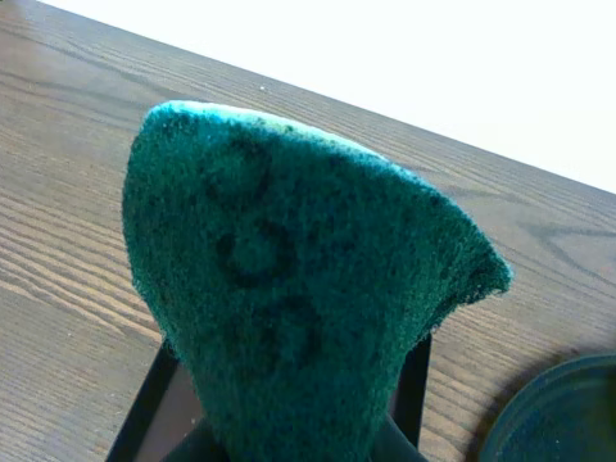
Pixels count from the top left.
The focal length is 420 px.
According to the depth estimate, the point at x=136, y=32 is 0.532m from the camera.
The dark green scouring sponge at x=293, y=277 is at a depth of 0.058m.
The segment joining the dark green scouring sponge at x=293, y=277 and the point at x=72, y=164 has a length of 0.425m.
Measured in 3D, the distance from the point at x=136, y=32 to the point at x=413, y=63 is 0.354m.
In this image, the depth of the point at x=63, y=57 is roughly 0.488m.
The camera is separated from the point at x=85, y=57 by 0.494m.
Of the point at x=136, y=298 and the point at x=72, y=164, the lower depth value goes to the point at x=136, y=298.
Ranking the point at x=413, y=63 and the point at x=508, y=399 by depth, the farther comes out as the point at x=413, y=63.
